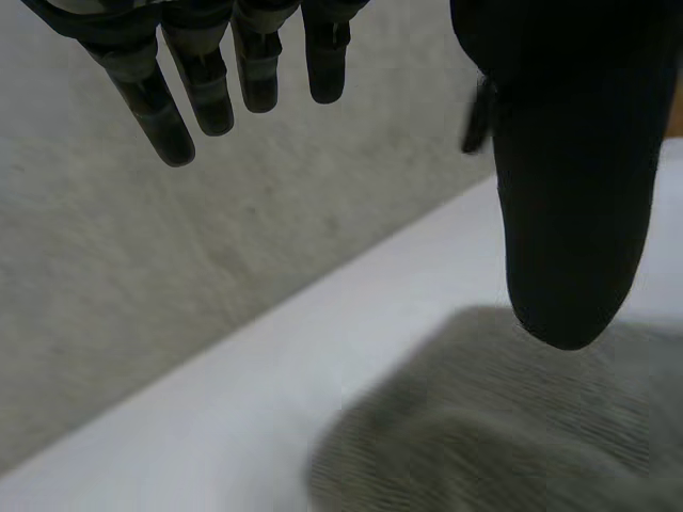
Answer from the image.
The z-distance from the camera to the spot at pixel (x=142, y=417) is 19.5 inches.
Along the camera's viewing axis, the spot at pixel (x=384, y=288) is 22.8 inches out.
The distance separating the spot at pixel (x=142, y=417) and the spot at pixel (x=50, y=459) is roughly 4.6 inches.
